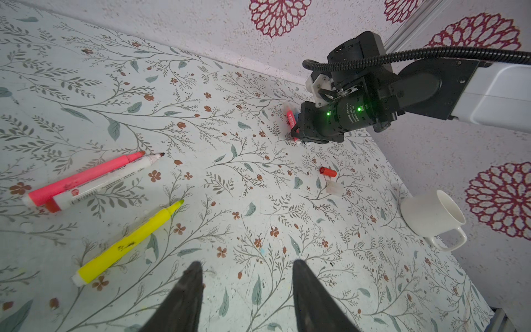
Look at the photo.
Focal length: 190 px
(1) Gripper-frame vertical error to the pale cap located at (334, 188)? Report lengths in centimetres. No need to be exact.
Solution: 14 centimetres down
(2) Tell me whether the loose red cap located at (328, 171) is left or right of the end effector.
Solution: right
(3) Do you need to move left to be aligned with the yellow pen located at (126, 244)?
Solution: yes
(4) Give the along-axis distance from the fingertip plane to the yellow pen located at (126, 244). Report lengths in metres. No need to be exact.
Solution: about 0.08 metres
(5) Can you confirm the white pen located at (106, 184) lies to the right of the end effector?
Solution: no
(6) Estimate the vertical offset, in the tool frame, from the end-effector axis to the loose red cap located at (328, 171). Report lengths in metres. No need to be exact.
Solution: 0.12 metres down
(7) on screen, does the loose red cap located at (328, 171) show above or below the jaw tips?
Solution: above
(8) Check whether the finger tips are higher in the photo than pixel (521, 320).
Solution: yes
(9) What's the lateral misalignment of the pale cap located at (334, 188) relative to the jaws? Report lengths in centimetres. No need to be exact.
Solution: 19 centimetres right
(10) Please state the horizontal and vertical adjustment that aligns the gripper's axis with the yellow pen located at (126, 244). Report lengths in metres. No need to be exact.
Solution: 0.13 metres left, then 0.07 metres down
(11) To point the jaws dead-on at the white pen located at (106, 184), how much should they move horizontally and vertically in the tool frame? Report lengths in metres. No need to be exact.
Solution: 0.17 metres left, then 0.03 metres down
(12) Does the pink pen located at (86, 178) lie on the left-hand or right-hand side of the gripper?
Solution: left
